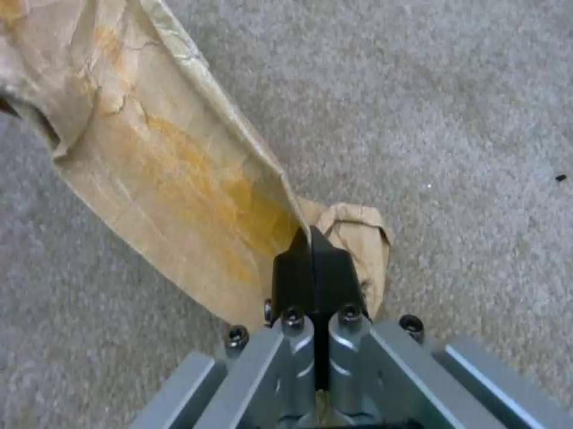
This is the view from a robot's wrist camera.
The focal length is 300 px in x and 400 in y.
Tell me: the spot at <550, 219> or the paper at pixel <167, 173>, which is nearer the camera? The paper at pixel <167, 173>
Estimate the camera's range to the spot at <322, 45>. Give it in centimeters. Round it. 21 cm
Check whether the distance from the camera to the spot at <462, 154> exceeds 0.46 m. No
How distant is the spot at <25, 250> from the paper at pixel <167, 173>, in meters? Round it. 0.07 m
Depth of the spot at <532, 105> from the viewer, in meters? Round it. 0.21 m
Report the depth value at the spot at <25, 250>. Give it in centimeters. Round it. 14 cm
